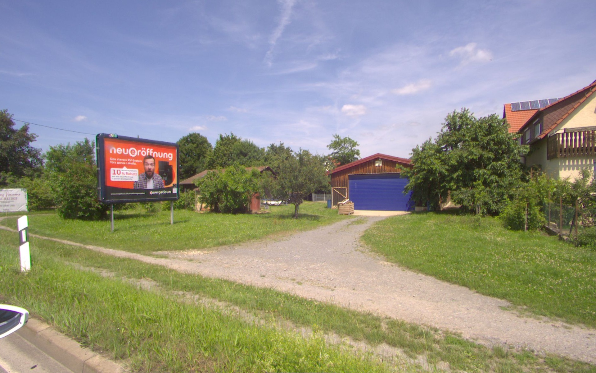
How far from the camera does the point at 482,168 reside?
20320 millimetres

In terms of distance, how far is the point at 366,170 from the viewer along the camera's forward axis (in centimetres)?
2795

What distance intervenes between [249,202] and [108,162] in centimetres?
1017

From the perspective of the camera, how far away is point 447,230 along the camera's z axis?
1249 cm

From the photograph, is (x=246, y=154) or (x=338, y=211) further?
(x=246, y=154)

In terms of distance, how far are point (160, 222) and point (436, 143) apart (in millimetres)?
18169

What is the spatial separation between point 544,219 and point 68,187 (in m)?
23.6

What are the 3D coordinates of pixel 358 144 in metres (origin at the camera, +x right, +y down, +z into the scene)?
(12.17, -9.25, 61.67)

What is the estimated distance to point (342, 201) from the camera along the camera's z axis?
95.3 ft

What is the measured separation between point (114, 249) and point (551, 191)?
17.1m

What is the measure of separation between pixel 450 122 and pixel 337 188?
11578mm

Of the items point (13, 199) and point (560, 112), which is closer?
point (560, 112)

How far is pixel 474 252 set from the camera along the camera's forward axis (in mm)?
8336

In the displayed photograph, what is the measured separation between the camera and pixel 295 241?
39.0ft

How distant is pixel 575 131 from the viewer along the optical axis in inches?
570

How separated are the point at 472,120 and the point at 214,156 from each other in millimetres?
42016

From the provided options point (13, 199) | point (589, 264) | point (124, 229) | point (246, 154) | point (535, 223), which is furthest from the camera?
point (246, 154)

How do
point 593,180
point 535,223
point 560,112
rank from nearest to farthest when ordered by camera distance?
1. point 535,223
2. point 593,180
3. point 560,112

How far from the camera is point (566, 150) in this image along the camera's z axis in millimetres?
14866

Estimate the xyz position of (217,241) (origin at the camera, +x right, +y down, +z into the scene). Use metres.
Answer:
(-2.99, 1.78, 11.33)

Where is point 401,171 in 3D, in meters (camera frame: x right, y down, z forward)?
(7.38, -1.44, 21.80)

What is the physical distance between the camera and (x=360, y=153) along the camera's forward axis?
5989cm

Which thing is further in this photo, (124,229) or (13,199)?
(13,199)
